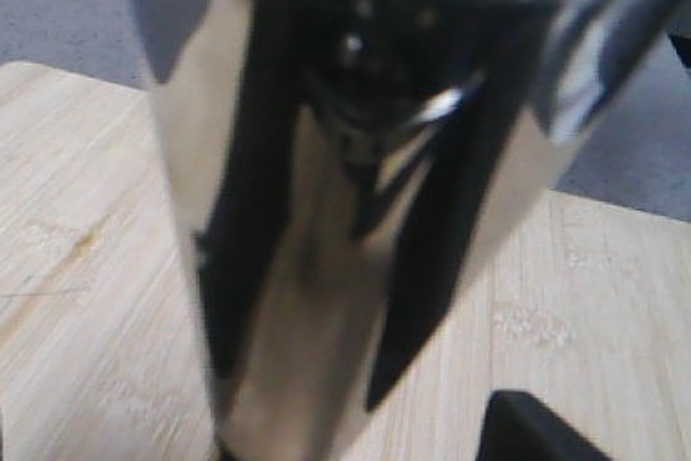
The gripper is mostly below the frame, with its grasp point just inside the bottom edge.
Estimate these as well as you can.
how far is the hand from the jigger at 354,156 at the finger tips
Approx. 0.066 meters.
